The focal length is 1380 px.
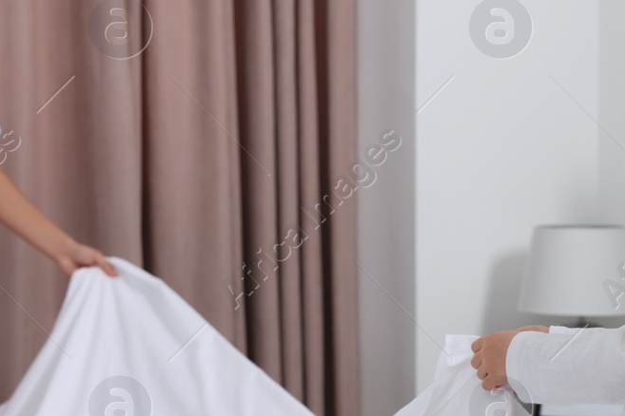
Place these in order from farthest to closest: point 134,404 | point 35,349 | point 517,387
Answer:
point 35,349 → point 134,404 → point 517,387

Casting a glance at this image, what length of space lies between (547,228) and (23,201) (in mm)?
1249

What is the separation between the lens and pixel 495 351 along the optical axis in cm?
150

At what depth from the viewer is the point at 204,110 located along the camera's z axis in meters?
3.28

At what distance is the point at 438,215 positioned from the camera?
3.37 metres

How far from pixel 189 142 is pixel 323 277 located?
54cm

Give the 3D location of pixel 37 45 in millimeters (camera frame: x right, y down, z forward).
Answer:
(-626, -372, 3153)

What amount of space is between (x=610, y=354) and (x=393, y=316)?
2.08m

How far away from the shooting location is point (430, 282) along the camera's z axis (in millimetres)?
3364

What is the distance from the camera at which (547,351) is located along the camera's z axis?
56.0 inches

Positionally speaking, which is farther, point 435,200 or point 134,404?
point 435,200

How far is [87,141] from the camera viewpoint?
3214mm

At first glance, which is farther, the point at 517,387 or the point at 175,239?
the point at 175,239

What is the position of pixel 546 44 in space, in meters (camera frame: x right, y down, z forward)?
(0.60, -0.42, 3.55)

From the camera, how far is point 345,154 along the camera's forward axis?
3.47 metres

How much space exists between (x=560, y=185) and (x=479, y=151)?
0.29m

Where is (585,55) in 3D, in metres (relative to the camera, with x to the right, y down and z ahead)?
(0.71, -0.40, 3.62)

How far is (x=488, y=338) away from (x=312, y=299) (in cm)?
190

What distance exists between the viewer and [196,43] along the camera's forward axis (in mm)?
3300

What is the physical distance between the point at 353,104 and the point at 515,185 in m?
0.46

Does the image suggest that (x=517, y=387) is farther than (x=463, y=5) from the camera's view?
No

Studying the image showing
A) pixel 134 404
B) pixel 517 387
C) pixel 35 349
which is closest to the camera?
pixel 517 387

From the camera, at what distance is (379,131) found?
3453 mm
